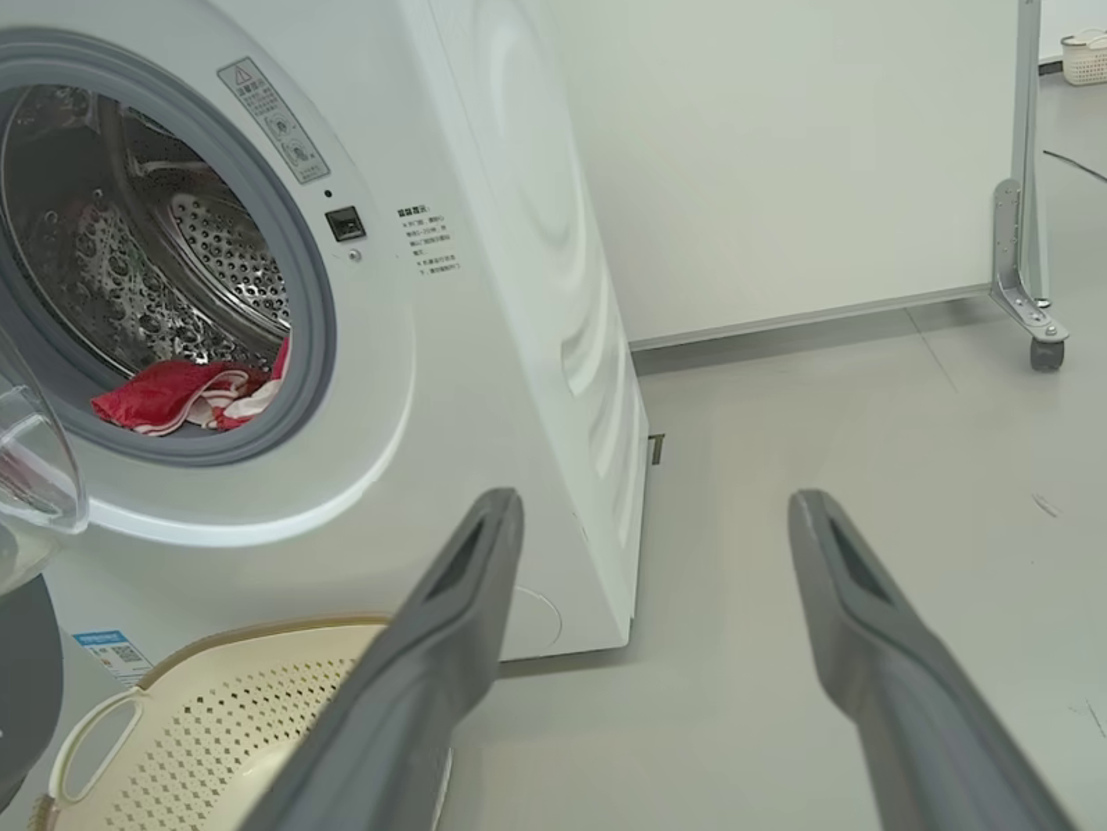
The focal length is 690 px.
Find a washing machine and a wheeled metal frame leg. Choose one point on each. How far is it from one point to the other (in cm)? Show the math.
Washing machine: pixel (218, 147), depth ≈ 41.5 cm
Wheeled metal frame leg: pixel (1013, 297), depth ≈ 99.1 cm
Difference across the image ≈ 81.6 cm
Depth difference = 99.1 - 41.5 = 57.6 cm
Straight-line distance = sqrt(difference across the image^2 + depth difference^2) = sqrt(81.6^2 + 57.6^2) = 99.9 cm
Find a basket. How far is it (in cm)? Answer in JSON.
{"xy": [1093, 64], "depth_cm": 215.8}
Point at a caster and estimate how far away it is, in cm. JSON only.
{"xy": [1045, 353], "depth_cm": 90.5}
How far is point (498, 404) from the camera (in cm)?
49.4
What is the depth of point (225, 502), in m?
0.588
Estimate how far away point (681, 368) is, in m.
1.163
